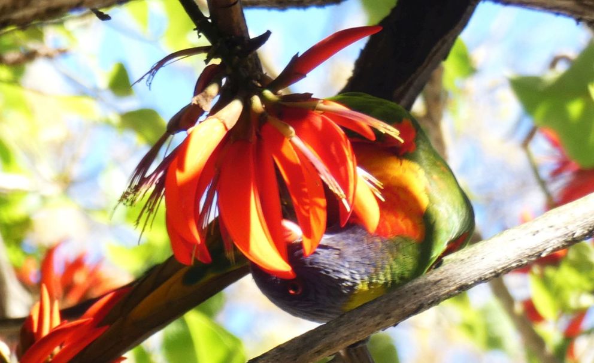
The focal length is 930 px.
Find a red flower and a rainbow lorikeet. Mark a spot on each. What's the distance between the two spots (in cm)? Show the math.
Red flower: pixel (258, 160), depth ≈ 44.9 cm
Rainbow lorikeet: pixel (397, 235), depth ≈ 55.8 cm
Difference across the image ≈ 9.0 cm
Depth difference = 55.8 − 44.9 = 10.9 cm
Straight-line distance = √(difference across the image² + depth difference²) = √(9.0² + 10.9²) = 14.1 cm
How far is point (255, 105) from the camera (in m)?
0.44
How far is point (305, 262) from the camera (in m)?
0.52
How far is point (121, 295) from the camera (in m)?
0.57
